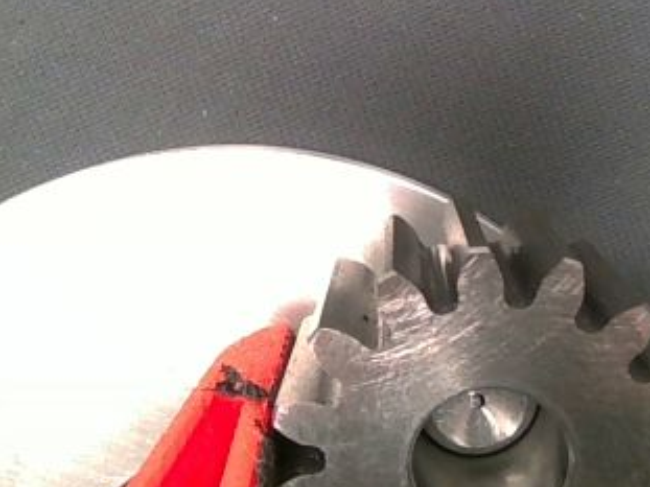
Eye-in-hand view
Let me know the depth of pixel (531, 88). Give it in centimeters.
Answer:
11.8 cm.
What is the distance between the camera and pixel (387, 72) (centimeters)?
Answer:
11.8 cm.
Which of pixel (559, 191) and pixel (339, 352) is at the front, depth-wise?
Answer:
Pixel (339, 352).
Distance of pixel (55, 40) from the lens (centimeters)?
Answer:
11.8 cm.
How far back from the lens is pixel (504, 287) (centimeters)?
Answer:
7.5 cm.
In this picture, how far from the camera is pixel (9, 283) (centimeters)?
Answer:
12.0 cm.
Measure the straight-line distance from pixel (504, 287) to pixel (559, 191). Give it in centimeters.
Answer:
5.2 cm.
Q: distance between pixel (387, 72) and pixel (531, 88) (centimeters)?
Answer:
2.2 cm.
